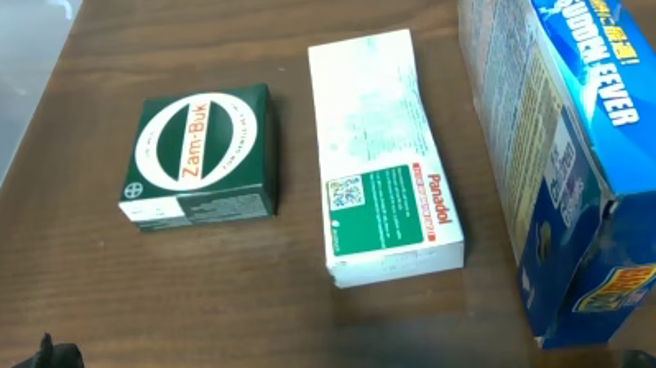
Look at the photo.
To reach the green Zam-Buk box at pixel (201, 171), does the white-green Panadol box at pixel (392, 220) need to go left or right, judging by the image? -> Left
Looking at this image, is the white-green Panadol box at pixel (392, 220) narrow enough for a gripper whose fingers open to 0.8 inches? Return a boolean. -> False
